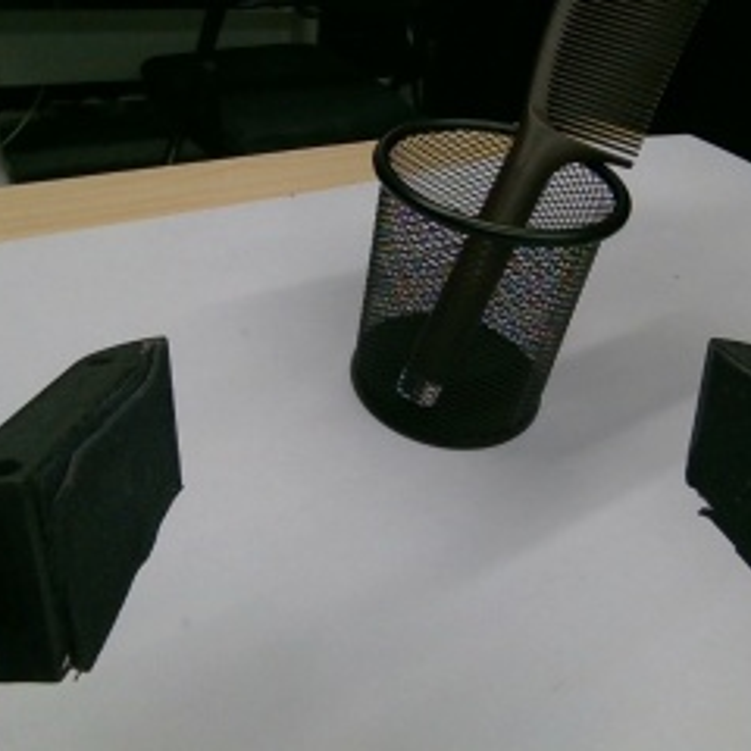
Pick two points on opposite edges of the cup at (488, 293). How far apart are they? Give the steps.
Actual span ≈ 7.6 cm
Edges: (374, 247), (568, 325)
Span in the image = √((568 − 374)² + (325 − 247)²) = 209 px
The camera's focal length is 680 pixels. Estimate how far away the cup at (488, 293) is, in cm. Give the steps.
Distance from the camera = focal length × actual span ÷ span in the image = 680 × 7.6 ÷ 209 = 24.7 cm
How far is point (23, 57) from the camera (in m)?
1.407
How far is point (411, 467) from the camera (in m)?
0.258
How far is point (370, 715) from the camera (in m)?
0.186
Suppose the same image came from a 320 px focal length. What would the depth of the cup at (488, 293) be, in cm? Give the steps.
Distance from the camera = focal length × actual span ÷ span in the image = 320 × 7.6 ÷ 209 = 11.6 cm
